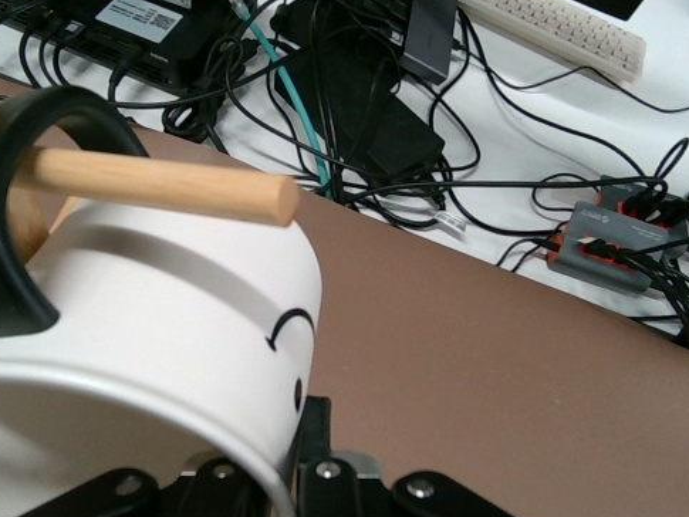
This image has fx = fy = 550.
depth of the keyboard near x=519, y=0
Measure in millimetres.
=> Approximately 745 millimeters.
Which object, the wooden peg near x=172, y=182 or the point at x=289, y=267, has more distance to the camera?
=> The point at x=289, y=267.
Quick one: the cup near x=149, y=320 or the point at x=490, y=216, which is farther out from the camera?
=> The point at x=490, y=216.
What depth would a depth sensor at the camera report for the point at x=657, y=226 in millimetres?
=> Approximately 534 millimeters.
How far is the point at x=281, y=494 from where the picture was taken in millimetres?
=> Approximately 122 millimeters.
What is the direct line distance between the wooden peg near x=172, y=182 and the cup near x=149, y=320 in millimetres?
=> Approximately 34 millimeters.
